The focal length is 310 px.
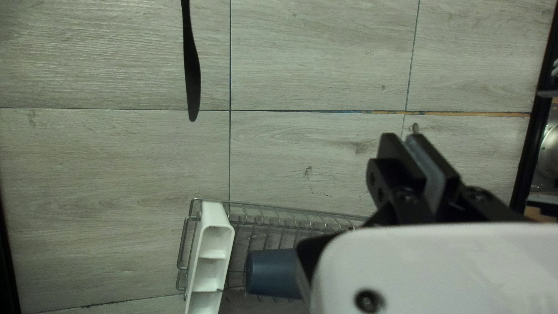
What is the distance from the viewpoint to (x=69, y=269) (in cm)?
46.7

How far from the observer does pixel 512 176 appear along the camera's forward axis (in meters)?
0.650

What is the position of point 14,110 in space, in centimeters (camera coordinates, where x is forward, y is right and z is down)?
(40.3, -33.5, -5.6)

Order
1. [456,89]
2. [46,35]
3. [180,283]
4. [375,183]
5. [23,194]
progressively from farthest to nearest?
1. [456,89]
2. [180,283]
3. [23,194]
4. [46,35]
5. [375,183]

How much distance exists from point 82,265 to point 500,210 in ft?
1.760

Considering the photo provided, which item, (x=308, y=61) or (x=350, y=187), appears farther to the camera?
(x=350, y=187)

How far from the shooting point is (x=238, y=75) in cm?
46.3

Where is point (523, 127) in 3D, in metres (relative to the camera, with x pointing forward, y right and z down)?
(0.627, 0.500, -0.054)

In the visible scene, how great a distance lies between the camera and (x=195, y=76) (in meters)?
0.448

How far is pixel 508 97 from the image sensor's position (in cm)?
60.0

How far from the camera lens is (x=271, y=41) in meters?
0.464

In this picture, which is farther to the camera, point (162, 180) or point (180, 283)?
point (180, 283)

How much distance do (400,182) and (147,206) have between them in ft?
1.407

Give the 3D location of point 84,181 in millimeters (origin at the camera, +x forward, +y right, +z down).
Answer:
(443, -270, 38)

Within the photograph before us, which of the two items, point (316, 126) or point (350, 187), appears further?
point (350, 187)

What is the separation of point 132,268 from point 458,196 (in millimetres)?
502

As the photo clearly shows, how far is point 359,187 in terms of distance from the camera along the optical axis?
0.562 meters

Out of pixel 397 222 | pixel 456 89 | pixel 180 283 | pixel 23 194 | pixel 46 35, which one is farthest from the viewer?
pixel 456 89

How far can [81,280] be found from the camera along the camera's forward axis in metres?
0.475

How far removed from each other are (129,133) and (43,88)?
115 millimetres

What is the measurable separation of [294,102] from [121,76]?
25.0 cm

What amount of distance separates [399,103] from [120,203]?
18.89 inches

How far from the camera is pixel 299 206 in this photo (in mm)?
540
